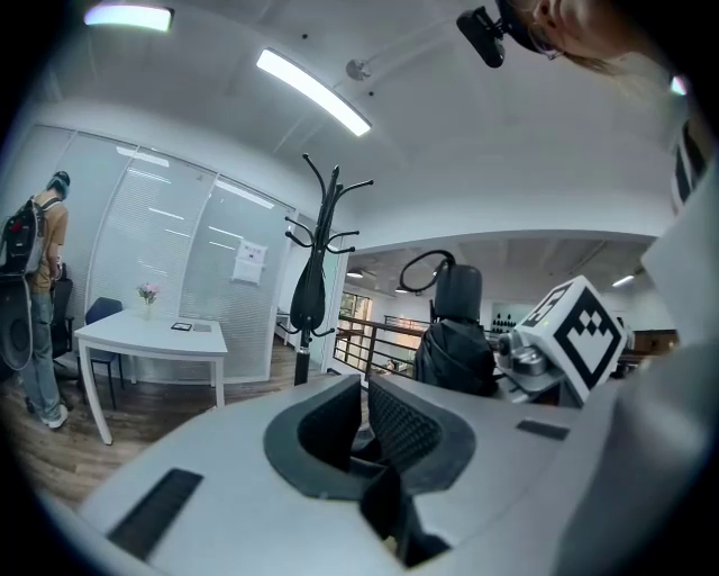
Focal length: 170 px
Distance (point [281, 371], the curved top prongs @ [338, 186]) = 265 centimeters
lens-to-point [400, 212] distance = 232 centimeters
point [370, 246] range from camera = 263 centimeters
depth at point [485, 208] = 153 centimeters
